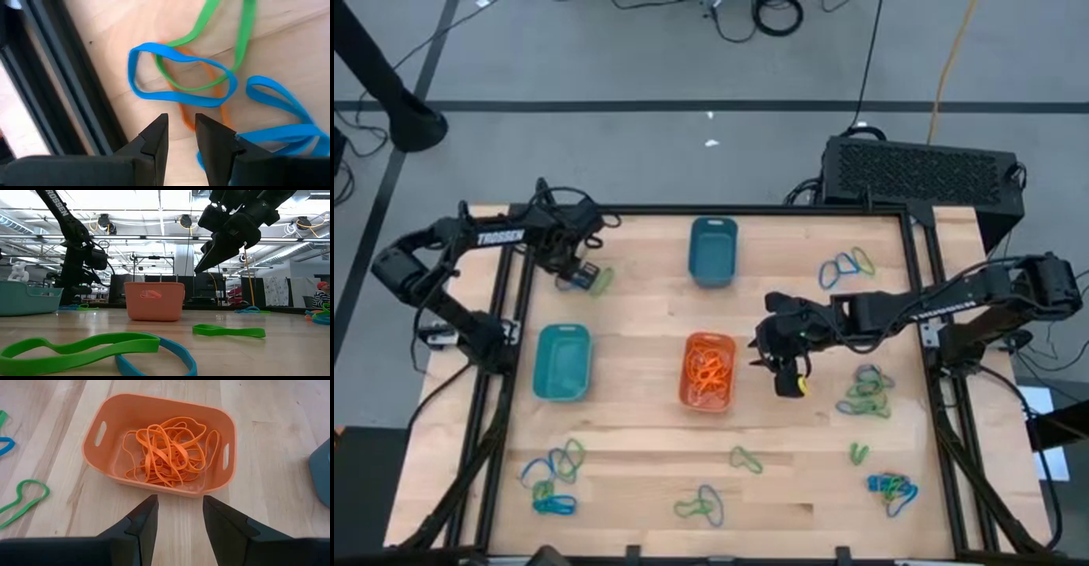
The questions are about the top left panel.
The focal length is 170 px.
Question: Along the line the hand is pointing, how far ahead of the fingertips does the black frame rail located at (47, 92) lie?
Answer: 1.5 inches

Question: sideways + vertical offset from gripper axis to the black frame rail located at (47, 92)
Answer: left: 4.4 inches, then up: 0.3 inches

